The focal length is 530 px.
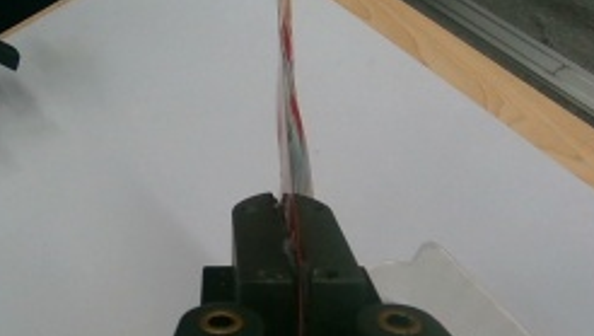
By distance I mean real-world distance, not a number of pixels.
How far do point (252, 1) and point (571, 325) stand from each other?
16.22 inches

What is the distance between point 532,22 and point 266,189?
1.22 m

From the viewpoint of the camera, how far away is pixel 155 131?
0.47 metres

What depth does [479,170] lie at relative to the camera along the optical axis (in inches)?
16.96

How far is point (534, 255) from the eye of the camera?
38.9cm

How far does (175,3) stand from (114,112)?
0.502 ft

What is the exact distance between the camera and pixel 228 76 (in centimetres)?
50.6

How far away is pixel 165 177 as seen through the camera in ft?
1.46

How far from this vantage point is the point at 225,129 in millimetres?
471

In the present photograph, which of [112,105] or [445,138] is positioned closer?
[445,138]

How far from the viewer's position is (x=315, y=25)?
1.749 feet

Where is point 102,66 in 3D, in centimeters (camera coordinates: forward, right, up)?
(52.7, -20.0, 10.4)

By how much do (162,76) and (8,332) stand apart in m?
0.27

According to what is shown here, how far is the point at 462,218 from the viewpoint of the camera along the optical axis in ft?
1.34

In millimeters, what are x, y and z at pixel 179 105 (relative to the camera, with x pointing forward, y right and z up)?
(490, -111, 59)

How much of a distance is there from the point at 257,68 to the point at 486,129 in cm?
21.0

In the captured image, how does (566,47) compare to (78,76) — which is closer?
(78,76)

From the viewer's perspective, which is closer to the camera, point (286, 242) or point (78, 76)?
point (286, 242)

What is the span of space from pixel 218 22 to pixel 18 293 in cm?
32.7

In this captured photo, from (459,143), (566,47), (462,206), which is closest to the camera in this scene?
(462,206)

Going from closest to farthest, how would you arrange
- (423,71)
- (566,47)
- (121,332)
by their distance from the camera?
(121,332) < (423,71) < (566,47)

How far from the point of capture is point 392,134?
0.46m

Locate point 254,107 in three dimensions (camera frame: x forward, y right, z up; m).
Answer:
(0.482, -0.040, 0.054)
